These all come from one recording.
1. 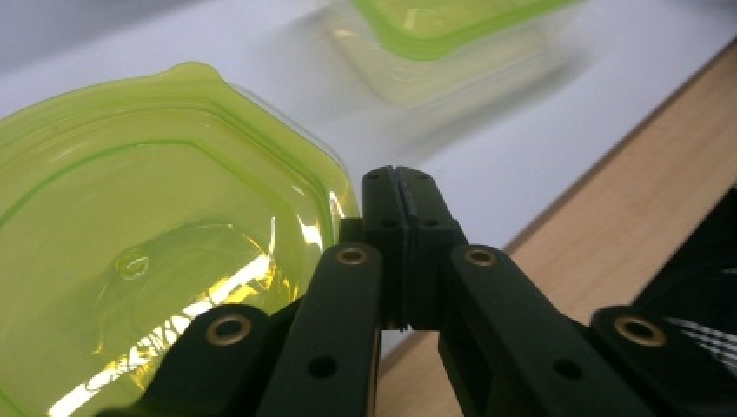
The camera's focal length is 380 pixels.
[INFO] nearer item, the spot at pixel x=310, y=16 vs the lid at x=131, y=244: the lid at x=131, y=244
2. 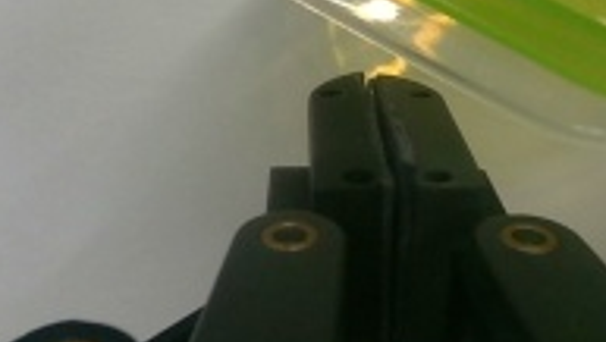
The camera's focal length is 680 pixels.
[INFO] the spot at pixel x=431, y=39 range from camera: 13 cm
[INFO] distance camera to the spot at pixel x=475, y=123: 13 cm
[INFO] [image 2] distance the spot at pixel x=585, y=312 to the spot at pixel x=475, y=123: 7 cm
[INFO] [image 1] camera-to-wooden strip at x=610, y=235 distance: 19 cm
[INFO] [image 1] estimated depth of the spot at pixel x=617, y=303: 17 cm
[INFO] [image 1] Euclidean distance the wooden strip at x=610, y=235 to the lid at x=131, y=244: 21 cm
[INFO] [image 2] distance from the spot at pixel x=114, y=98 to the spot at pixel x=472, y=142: 7 cm
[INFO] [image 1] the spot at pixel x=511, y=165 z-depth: 19 cm
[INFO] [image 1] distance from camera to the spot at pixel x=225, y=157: 17 cm
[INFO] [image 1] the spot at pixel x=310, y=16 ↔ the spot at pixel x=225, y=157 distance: 11 cm
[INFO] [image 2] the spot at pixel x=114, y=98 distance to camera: 13 cm
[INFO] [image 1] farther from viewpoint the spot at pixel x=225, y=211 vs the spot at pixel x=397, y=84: the spot at pixel x=397, y=84
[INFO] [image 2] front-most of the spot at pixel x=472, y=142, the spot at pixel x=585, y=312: the spot at pixel x=585, y=312
